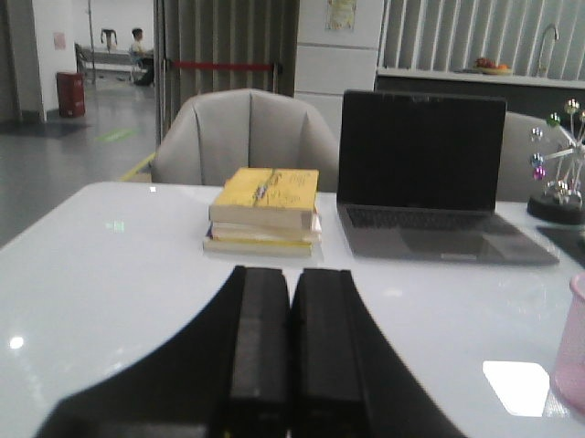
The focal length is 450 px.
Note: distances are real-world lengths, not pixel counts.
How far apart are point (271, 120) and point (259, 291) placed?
1095 millimetres

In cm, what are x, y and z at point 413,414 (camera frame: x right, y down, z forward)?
(1.8, 3.3, 6.9)

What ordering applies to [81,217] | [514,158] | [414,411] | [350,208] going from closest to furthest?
[414,411] < [81,217] < [350,208] < [514,158]

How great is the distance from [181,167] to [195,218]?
369mm

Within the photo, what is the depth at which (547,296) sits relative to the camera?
0.565m

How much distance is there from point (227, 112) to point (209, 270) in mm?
664

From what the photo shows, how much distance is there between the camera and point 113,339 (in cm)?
42.9

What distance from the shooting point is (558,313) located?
0.528m

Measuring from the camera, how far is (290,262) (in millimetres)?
611

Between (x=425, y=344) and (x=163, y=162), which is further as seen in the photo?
(x=163, y=162)

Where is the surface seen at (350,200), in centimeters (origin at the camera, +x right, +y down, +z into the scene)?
(10.6, 0.3, 83.0)

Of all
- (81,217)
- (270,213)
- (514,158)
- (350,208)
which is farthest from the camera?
(514,158)

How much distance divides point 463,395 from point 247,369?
37.5 cm

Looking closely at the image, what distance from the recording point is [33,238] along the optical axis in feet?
2.061

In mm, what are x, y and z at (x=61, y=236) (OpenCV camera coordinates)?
(-328, 54, 641)

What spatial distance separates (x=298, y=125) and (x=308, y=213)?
595 millimetres

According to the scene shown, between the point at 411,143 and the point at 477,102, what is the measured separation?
138mm

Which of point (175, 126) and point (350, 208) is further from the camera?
point (175, 126)

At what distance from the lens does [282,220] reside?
24.34 inches

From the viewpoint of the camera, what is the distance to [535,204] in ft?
2.858

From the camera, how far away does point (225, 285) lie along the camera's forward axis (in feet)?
0.350

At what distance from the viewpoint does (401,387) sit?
0.075 metres

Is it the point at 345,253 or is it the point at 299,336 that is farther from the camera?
the point at 345,253
